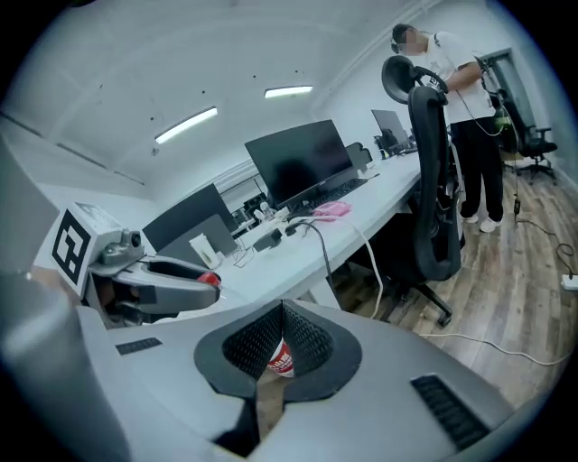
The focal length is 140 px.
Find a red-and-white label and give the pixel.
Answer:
(282,358)

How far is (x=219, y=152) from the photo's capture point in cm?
282.6

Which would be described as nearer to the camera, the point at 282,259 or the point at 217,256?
the point at 282,259

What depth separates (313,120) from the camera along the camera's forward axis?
3412 mm

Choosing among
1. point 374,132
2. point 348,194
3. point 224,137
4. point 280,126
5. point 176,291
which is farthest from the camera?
point 280,126

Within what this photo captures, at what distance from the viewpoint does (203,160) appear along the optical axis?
275.3 centimetres

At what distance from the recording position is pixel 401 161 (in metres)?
0.76

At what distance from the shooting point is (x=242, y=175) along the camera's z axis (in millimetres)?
3349

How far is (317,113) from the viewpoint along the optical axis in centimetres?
328.9

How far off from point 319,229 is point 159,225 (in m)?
1.00

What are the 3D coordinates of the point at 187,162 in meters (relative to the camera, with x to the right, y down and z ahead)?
(-2.368, -1.618, 2.634)

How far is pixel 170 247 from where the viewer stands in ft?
2.12

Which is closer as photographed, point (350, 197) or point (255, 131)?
point (350, 197)

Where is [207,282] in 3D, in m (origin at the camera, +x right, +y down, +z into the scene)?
(-0.088, 0.057, 0.133)

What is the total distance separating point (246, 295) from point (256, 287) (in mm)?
29

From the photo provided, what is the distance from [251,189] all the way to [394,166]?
344.1 cm

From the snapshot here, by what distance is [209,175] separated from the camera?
2.86 meters

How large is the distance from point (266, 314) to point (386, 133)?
149.7 cm
